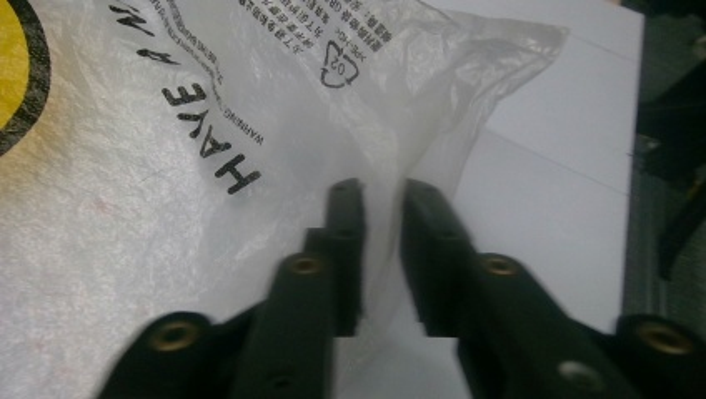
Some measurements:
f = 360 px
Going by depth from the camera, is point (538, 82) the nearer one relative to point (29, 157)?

no

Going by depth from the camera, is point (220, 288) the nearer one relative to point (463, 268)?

no

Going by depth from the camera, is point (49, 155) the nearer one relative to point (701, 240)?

yes

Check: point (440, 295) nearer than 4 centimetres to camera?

no

